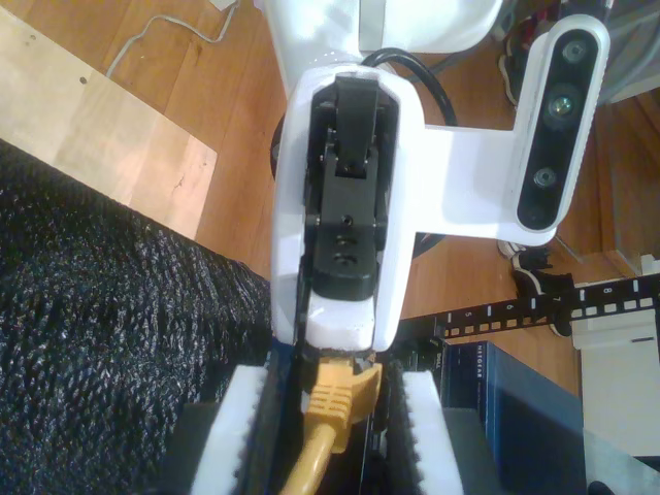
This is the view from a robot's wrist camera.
**Question:** Check whether the distance from the camera to pixel [241, 201] exceeds 3.2 m.
**Answer:** No

**Question:** Estimate how far from the lens pixel [223, 285] is.
**Answer:** 0.640 m

**Question:** What is the depth value of pixel [187, 264]?
**Answer:** 0.613 m

**Question:** Would you say pixel [164, 41] is behind pixel [621, 437], depth-wise, from the camera's view?
**Answer:** No

